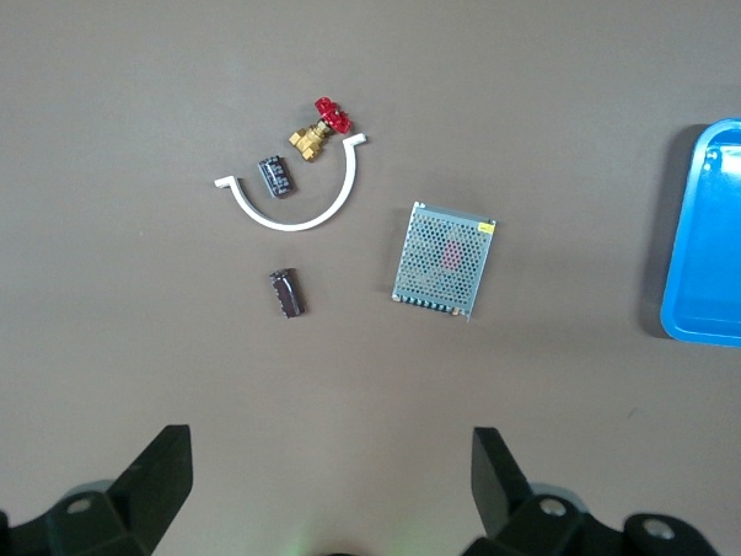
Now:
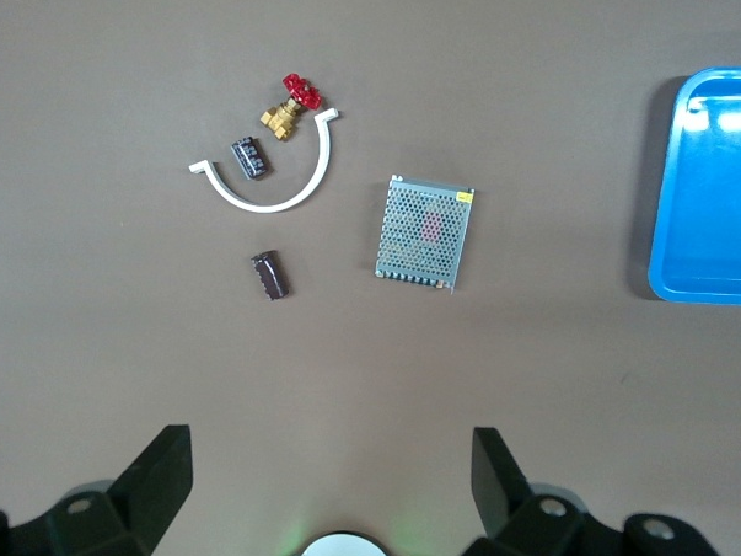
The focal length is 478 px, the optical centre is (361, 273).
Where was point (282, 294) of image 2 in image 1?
[298, 312]
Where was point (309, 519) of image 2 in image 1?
[307, 540]
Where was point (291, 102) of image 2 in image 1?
[321, 125]
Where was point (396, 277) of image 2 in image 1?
[413, 302]
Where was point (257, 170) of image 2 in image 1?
[282, 189]
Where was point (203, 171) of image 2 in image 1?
[228, 186]
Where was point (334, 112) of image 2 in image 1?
[362, 137]
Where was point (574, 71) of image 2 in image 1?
[598, 113]
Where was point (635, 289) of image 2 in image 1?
[647, 327]
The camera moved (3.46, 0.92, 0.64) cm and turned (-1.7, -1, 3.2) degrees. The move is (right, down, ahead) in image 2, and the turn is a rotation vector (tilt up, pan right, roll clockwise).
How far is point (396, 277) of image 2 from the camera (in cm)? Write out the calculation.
Match in image 1: (413, 302)
Lens distortion: small
Without the rotation = (413, 302) rotated by (1.7, 1, -3.2) degrees = (423, 285)
Parallax in x = 423 - 396 = 27 px
Pixels from centre = 423 - 361 = 62 px
Depth = (focal length · move right - pixels from centre · move ahead) / parallax = (478 · 3.46 - 62 · 0.64) / 27 = (1653.88 - 39.68) / 27 = 1614.2 / 27 = 59.8 cm
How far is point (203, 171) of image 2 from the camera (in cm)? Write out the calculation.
Match in image 1: (228, 186)
Lens distortion: small
Without the rotation = (228, 186) rotated by (1.7, 1, -3.2) degrees = (231, 179)
Parallax in x = 231 - 203 = 28 px
Pixels from centre = 231 - 361 = -130 px
Depth = (focal length · move right - pixels from centre · move ahead) / parallax = (478 · 3.46 - (-130) · 0.64) / 28 = (1653.88 - (-83.2)) / 28 = 1737.08 / 28 = 62.0 cm
